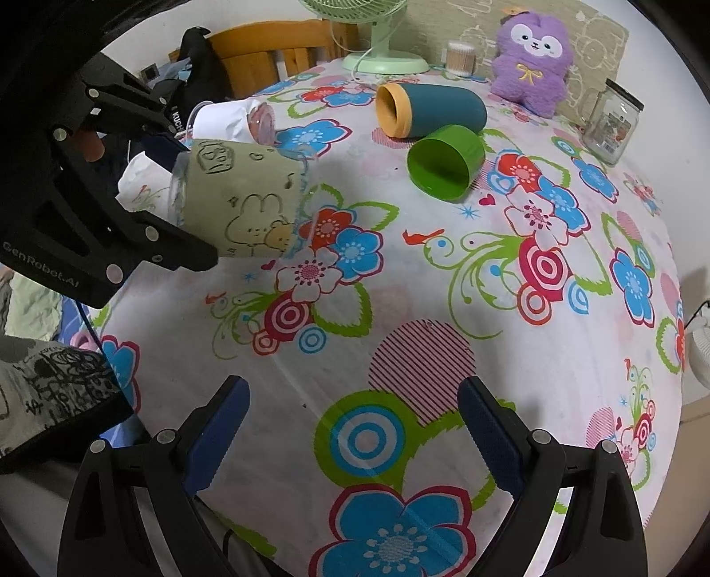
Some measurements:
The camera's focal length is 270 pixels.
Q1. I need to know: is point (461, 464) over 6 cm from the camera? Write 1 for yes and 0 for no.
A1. 1

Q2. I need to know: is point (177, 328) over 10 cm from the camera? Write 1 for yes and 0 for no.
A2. 1

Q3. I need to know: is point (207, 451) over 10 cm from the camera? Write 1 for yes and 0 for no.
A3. 0

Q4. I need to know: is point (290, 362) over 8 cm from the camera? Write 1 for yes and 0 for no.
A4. 1

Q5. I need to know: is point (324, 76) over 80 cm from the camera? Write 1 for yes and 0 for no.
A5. 0

